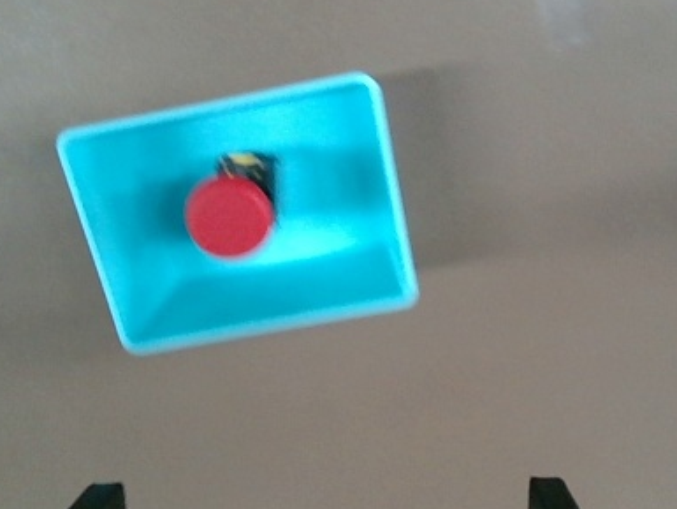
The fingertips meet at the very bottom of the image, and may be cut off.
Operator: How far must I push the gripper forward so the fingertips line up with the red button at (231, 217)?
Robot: 13.9 centimetres ahead.
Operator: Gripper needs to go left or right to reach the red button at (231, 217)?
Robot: Left!
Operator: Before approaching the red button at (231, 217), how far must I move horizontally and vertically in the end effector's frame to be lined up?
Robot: You'd move 5.3 centimetres to the left and 5.9 centimetres up.
